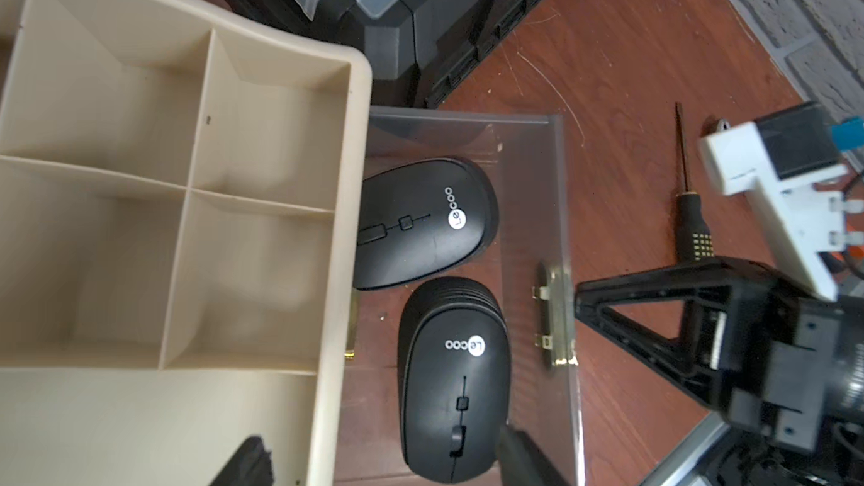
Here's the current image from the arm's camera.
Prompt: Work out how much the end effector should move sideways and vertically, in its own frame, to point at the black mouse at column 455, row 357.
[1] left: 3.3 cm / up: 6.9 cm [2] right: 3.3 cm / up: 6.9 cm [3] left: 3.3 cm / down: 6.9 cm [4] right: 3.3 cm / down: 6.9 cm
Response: 4

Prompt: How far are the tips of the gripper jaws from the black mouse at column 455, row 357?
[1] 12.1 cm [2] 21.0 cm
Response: 1

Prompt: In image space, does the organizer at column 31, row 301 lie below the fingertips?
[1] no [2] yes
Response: 1

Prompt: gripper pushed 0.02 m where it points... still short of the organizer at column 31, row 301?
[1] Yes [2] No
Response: 1

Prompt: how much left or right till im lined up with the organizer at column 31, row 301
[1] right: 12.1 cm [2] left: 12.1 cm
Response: 2

